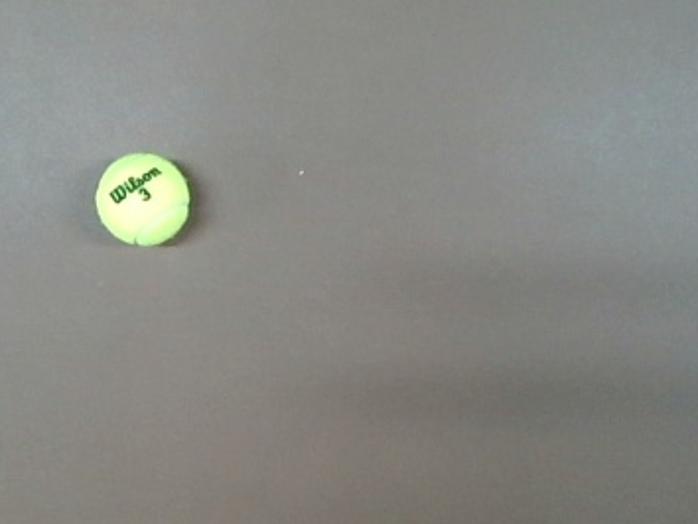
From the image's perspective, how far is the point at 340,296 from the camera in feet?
2.051

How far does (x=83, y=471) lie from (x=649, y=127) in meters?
0.539

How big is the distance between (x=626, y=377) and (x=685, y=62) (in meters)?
0.254

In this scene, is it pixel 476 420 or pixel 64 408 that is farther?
pixel 476 420

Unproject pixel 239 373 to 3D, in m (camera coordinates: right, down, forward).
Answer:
(-0.091, 0.092, 0.621)

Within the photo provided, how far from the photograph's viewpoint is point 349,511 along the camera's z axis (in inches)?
25.26

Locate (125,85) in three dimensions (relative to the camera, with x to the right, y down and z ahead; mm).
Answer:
(-175, -137, 593)

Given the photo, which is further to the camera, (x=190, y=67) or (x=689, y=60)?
(x=689, y=60)

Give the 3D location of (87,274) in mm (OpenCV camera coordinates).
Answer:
(-211, 10, 601)

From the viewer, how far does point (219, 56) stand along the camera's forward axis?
599 millimetres

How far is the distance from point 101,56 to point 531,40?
33.3 cm

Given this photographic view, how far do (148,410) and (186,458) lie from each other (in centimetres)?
5.1

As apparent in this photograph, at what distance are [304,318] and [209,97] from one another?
0.190 metres

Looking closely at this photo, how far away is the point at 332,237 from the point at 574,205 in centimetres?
19.6

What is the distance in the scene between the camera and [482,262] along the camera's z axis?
63.6 cm

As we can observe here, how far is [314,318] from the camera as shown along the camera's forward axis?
62.4cm

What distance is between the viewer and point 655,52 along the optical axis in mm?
637

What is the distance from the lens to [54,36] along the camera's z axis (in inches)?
22.98

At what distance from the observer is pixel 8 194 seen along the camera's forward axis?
58.9 centimetres

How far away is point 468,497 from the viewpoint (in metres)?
0.652
